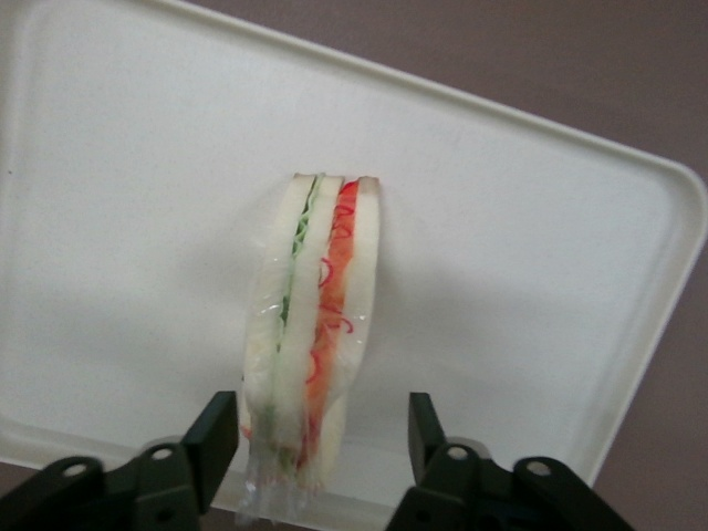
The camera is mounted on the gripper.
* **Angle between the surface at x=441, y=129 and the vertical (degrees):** 90 deg
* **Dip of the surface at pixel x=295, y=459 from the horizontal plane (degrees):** 9 deg
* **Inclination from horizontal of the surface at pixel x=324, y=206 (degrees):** 58 deg
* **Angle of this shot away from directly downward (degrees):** 11 deg
